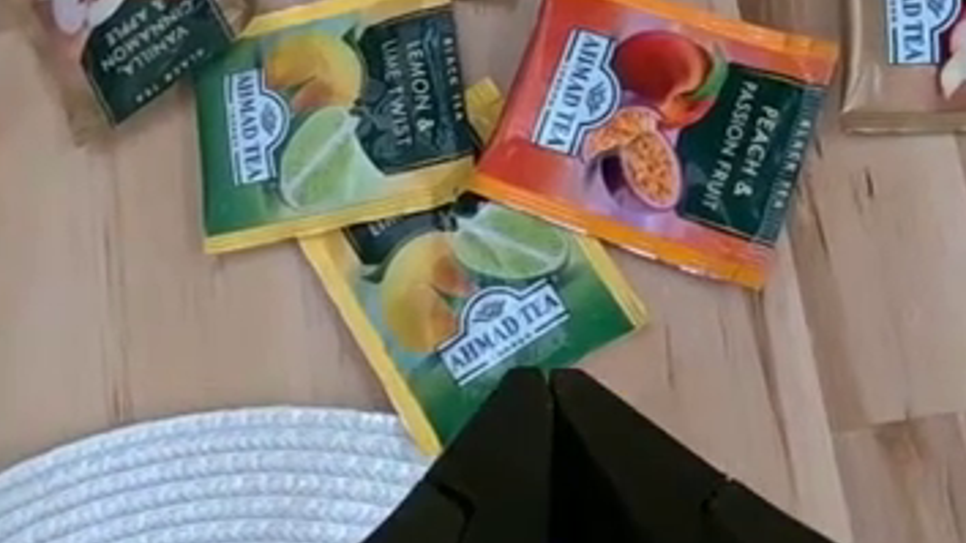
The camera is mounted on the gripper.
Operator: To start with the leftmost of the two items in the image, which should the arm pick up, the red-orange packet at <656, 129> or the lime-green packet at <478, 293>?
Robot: the lime-green packet
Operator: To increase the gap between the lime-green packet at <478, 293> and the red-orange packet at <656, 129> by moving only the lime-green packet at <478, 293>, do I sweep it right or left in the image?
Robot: left
